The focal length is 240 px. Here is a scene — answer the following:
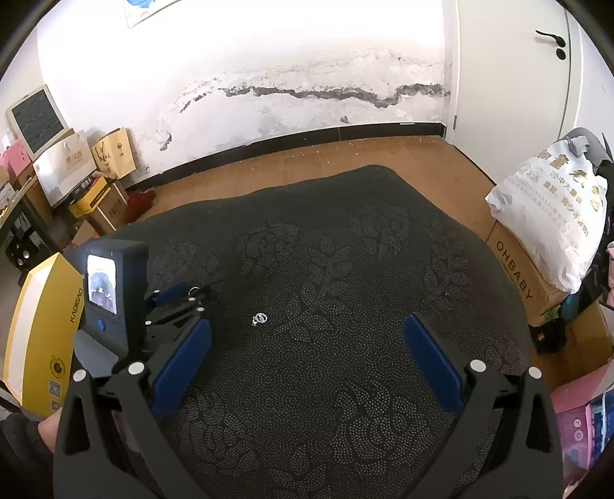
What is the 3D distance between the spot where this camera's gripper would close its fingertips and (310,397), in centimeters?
12.0

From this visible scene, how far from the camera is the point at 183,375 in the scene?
74 millimetres

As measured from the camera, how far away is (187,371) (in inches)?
3.06

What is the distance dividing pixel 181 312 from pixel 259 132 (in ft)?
4.75

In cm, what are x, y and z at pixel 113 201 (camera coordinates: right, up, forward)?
(-132.1, 34.1, 116.4)

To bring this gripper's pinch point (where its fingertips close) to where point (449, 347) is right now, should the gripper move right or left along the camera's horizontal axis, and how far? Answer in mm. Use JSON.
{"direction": "right", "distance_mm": 55}

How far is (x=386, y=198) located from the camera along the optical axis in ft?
1.17

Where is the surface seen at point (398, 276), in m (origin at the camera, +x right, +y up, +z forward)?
(0.106, -0.030, 0.264)

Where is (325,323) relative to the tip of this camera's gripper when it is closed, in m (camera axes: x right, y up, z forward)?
(0.017, -0.040, 0.113)

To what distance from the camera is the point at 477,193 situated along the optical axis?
994 mm

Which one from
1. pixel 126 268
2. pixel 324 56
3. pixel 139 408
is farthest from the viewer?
pixel 324 56

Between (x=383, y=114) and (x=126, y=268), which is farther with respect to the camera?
(x=383, y=114)

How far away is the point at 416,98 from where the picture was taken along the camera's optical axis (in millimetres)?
1230

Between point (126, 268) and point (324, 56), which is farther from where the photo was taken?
point (324, 56)

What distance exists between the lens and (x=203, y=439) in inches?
6.56

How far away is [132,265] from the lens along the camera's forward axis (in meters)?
0.14

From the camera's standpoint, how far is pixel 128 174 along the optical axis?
4.081 feet

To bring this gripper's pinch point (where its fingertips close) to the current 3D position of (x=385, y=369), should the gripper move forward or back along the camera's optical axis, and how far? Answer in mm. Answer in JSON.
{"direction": "forward", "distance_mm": 70}

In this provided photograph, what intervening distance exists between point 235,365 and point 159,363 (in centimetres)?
17.8

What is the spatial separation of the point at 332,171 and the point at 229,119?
2.459 ft

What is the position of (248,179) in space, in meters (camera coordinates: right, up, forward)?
(-0.359, 0.430, 1.327)

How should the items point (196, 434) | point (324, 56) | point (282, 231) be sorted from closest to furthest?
point (196, 434)
point (282, 231)
point (324, 56)

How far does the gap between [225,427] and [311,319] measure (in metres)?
0.15

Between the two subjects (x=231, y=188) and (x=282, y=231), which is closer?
(x=282, y=231)

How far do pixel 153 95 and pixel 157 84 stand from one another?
86mm

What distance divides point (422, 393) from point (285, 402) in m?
0.13

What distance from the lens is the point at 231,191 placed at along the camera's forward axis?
1.27 metres
